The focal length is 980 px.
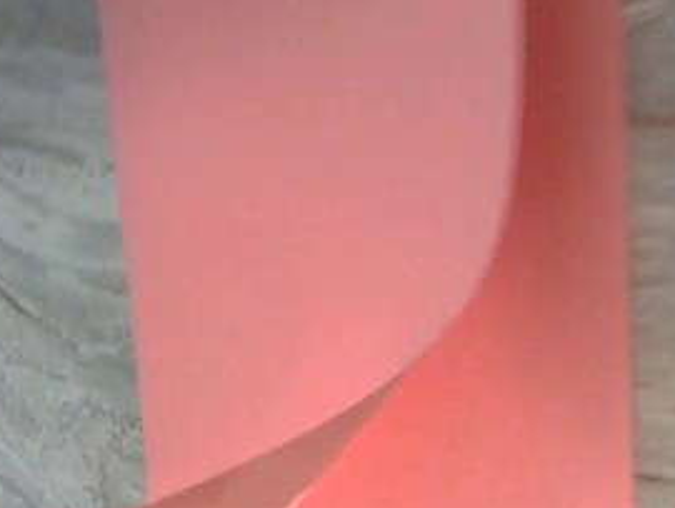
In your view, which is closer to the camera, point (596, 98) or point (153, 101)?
point (596, 98)

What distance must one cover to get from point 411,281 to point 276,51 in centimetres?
4.1

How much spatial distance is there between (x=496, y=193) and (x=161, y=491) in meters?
0.112

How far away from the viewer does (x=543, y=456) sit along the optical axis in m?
0.125

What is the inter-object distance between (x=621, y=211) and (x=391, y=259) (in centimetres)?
3.8

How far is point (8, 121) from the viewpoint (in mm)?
217

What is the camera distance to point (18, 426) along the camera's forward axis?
0.249 m

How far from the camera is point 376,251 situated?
14.1 cm

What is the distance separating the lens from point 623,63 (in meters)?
0.107

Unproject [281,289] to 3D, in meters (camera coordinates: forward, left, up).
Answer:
(0.158, 0.009, -0.006)

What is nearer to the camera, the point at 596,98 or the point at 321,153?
the point at 596,98

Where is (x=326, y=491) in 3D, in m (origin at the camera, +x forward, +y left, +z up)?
(0.160, 0.002, -0.039)

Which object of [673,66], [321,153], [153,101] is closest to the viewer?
[673,66]

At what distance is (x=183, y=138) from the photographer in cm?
17.0

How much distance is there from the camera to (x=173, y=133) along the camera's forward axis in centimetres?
17.3

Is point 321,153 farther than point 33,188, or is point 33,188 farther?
point 33,188

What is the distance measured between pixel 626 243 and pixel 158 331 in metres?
0.105

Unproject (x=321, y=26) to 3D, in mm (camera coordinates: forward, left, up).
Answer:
(140, 2, 32)

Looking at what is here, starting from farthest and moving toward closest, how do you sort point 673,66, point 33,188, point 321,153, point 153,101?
point 33,188
point 153,101
point 321,153
point 673,66

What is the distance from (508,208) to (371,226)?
0.081ft

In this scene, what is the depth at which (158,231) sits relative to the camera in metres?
0.182

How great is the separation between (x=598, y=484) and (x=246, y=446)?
0.244 ft

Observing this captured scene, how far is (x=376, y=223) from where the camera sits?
0.140 m
